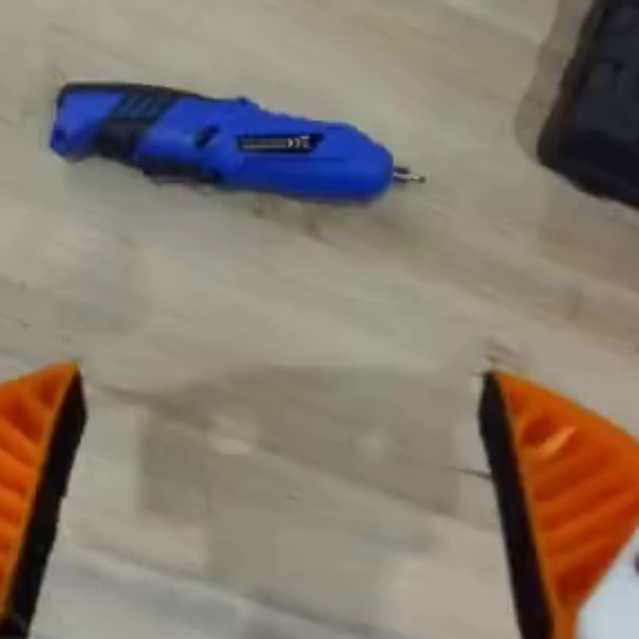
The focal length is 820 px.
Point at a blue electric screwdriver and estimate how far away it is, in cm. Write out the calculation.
Pixel: (197, 139)
Opposite edges: (232, 186), (245, 98)
Apparent span = √((245 - 232)² + (186 - 98)²) = 89 px
Physical span ≈ 5.4 cm
Depth = focal length · physical span / apparent span = 820 · 5.4 / 89 = 49.8 cm
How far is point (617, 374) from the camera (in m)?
0.544
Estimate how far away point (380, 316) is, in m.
0.525
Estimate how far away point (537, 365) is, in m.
0.537
